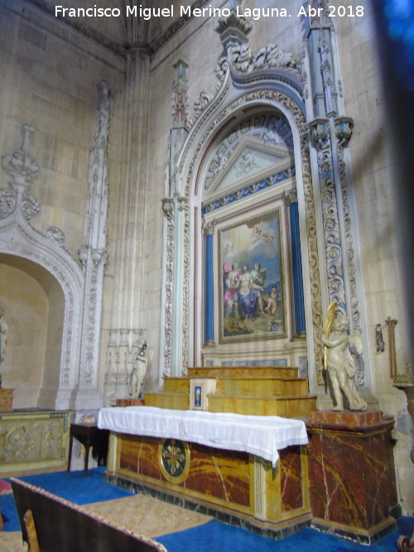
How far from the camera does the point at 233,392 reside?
5770 mm

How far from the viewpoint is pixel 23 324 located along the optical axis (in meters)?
9.22

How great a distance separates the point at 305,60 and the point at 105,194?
508 centimetres

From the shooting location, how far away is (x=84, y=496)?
230 inches

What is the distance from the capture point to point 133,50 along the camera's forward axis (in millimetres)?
11305

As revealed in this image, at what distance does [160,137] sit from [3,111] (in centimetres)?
335

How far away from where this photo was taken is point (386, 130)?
0.75 metres

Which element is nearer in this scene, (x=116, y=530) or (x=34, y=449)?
(x=116, y=530)

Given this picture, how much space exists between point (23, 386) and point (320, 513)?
661 cm

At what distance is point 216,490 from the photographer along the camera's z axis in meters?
5.01

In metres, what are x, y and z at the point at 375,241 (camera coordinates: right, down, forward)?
(2.16, -0.45, 5.64)

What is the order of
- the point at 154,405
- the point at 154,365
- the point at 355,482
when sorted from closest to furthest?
the point at 355,482 < the point at 154,405 < the point at 154,365

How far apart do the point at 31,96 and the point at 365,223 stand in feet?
24.8

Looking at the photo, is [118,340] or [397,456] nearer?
[397,456]

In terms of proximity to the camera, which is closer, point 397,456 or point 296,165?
point 397,456

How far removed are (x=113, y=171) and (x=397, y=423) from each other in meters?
8.07

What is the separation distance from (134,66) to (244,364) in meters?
8.19

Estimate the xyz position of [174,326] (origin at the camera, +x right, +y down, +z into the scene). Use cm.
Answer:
(-63, 97, 848)

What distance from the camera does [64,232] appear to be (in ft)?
30.3

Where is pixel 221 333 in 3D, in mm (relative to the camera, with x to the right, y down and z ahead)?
(269, 1059, 8156)

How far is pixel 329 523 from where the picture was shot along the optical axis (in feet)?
14.7

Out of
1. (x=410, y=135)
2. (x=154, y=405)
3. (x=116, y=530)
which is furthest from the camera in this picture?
(x=154, y=405)

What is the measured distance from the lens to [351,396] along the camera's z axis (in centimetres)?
489
